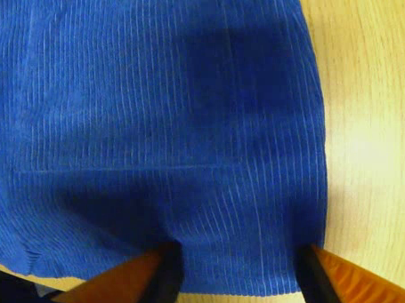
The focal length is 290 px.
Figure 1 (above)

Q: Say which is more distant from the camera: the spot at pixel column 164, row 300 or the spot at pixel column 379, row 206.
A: spot at pixel column 379, row 206
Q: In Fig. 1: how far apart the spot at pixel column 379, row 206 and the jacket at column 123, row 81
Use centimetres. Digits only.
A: 15.2
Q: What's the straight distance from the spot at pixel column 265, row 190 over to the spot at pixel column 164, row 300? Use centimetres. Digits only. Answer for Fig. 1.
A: 7.3
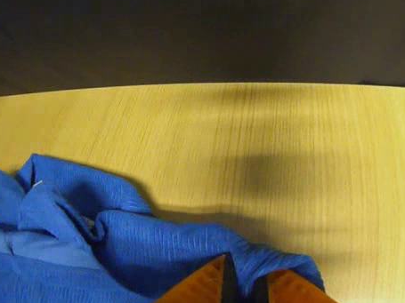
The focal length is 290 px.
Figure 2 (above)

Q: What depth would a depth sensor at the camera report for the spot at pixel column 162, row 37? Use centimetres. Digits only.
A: 19.1
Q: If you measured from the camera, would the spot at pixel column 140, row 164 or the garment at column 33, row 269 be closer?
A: garment at column 33, row 269
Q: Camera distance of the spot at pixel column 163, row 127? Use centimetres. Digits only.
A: 24.7
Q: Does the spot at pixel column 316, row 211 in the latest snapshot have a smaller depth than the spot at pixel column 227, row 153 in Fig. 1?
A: nope
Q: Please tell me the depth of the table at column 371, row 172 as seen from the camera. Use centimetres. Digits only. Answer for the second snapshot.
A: 17.9
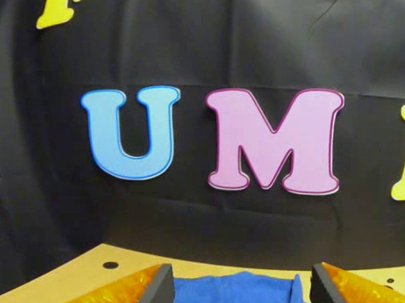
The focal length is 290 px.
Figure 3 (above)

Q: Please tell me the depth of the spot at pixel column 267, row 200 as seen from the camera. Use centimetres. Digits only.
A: 73.6
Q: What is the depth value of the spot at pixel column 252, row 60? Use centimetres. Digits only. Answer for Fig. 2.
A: 20.4
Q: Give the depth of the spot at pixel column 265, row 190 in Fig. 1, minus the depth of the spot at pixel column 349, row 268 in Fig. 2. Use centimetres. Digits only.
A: -2.2
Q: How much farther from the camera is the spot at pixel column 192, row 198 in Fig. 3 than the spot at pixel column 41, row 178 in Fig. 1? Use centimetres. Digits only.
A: 65.4
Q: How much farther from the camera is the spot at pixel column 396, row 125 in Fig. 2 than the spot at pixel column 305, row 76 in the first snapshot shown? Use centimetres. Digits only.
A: 7.1
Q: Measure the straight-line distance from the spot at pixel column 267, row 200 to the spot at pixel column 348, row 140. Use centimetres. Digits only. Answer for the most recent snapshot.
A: 27.6
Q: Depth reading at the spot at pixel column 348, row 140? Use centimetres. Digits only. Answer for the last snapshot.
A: 63.8
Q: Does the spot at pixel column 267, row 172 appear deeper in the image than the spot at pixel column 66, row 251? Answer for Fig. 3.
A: nope
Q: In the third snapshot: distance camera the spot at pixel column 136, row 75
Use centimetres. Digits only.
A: 77.8
